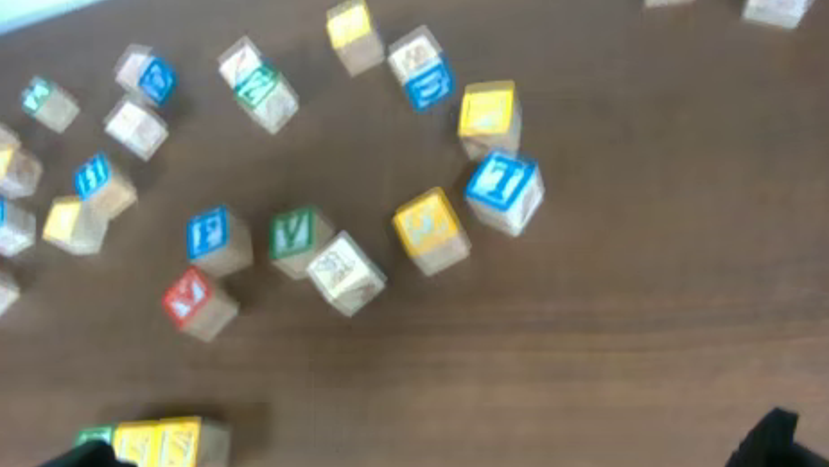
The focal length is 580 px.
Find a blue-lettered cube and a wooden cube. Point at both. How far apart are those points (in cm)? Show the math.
Blue-lettered cube: pixel (506, 187), depth ≈ 32.7 cm
Wooden cube: pixel (427, 223), depth ≈ 33.5 cm
Gap across the image ≈ 4.8 cm
Depth gap = 33.5 − 32.7 = 0.8 cm
Straight-line distance = √(gap across the image² + depth gap²) = √(4.8² + 0.8²) = 4.9 cm
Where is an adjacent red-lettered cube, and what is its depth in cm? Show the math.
Pixel: (200, 308)
Edge pixels: (174, 282), (220, 328)
Span in the image = √((220 − 174)² + (328 − 282)²) = 65 px
Real span ≈ 4.2 cm
Distance from the camera = focal length × real span / span in the image = 580 × 4.2 / 65 = 37.5 cm
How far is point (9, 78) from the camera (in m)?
0.634
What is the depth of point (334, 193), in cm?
40.8
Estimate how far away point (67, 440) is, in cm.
39.8
